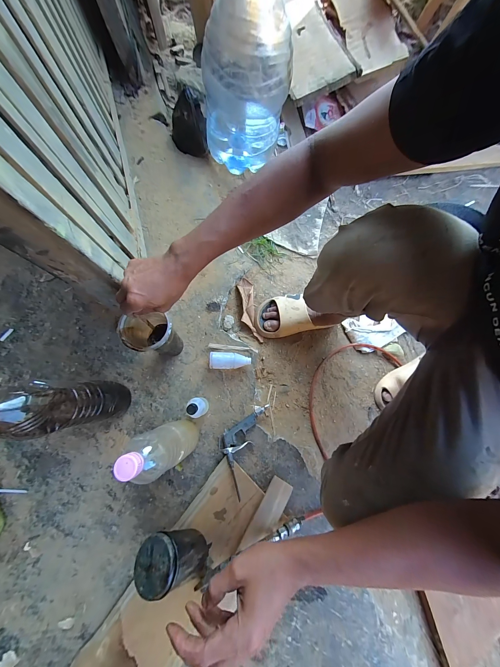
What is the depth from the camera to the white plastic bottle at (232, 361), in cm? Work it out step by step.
Edge pixels: (208, 360), (251, 360)
Physical span across the line of sight: about 10.6 cm
Apparent span = 251 - 208 = 43 px
Focal length: about 240 px
Depth = focal length * physical span / apparent span = 240 * 10.6 / 43 = 59.2 cm
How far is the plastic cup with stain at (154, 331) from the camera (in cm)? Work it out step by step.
Edge pixels: (116, 331), (182, 340)
Physical span across the line of sight: about 14.8 cm
Apparent span = sqrt((182 - 116)^2 + (340 - 331)^2) = 67 px
Depth = focal length * physical span / apparent span = 240 * 14.8 / 67 = 53.0 cm
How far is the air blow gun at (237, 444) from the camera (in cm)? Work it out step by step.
Edge pixels: (268, 404), (239, 501)
Physical span across the line of sight: about 23.5 cm
Apparent span = sqrt((268 - 239)^2 + (501 - 404)^2) = 101 px
Depth = focal length * physical span / apparent span = 240 * 23.5 / 101 = 55.8 cm
